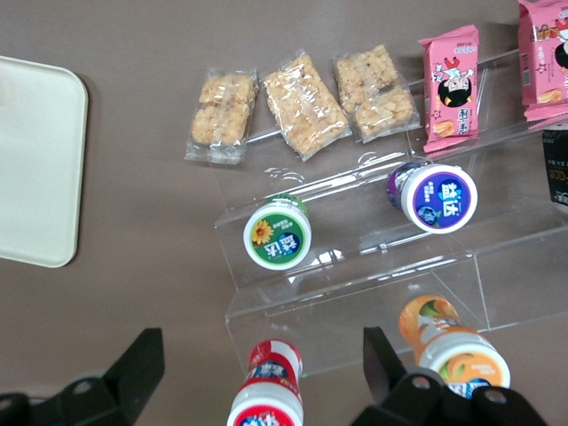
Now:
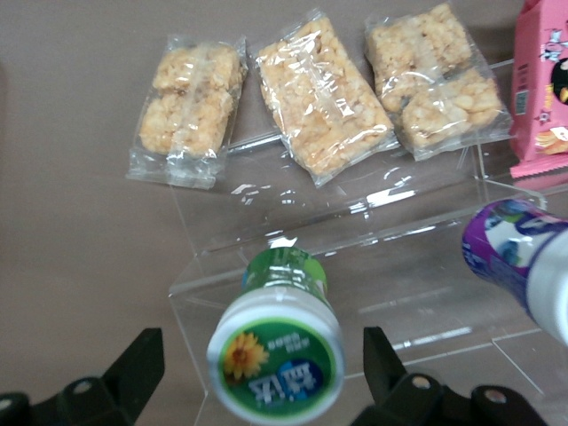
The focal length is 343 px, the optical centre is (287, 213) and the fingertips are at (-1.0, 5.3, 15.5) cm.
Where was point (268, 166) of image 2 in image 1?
[273, 150]
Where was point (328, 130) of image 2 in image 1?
[309, 125]
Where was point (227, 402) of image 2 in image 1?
[254, 257]
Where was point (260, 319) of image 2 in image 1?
[268, 213]
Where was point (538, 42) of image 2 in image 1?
[430, 70]
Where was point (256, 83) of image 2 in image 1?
[264, 97]
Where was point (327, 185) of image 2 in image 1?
[310, 161]
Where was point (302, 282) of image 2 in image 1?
[289, 202]
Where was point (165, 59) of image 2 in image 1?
[206, 84]
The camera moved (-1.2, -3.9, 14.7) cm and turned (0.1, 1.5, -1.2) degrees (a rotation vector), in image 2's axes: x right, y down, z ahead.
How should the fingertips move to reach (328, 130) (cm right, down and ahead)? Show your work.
Match in image 1: (309, 125)
Lens distortion: small
Without the rotation = (309, 125) rotated by (-0.1, -1.5, 1.2) degrees = (302, 126)
Shift in x = 302 - 328 = -26 px
Pixels from centre = 302 - 287 = 15 px
Depth = (focal length × move right - pixels from centre × move ahead) / shift = (343 × (-1.2) - 15 × 14.7) / (-26) = (-411.6 - 220.5) / (-26) = -632.1 / (-26) = 24.3 cm
Right of the camera = (x - centre x) × depth / focal length = (328 - 287) × 24.3 / 343 = 2.9 cm
Down from the camera = (y - centre y) × depth / focal length = (130 - 213) × 24.3 / 343 = -5.9 cm
From the fingertips = (right, down, depth) - fingertips = (2.9, -5.9, 24.3) - (-1.0, 5.3, 15.5) = (3.9, -11.2, 8.8) cm
If I closed now, would that point be between the fingertips? no
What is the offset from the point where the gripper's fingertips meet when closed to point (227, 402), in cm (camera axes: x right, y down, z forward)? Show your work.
Match in image 1: (254, 257)
Lens distortion: small
Without the rotation = (254, 257) rotated by (-0.1, -1.5, 1.2) degrees = (244, 257)
Shift in y = 257 - 402 = -145 px
Pixels from centre = 257 - 213 = 44 px
Depth = (focal length × move down - pixels from centre × move ahead) / shift = (343 × (-3.9) - 44 × 14.7) / (-145) = (-1337.7 - 646.8) / (-145) = -1984.5 / (-145) = 13.7 cm
Right of the camera = (x - centre x) × depth / focal length = (227 - 287) × 13.7 / 343 = -2.4 cm
Down from the camera = (y - centre y) × depth / focal length = (402 - 213) × 13.7 / 343 = 7.5 cm
From the fingertips = (right, down, depth) - fingertips = (-2.4, 7.5, 13.7) - (-1.0, 5.3, 15.5) = (-1.4, 2.2, -1.8) cm
If I closed now, would that point be between the fingertips? no
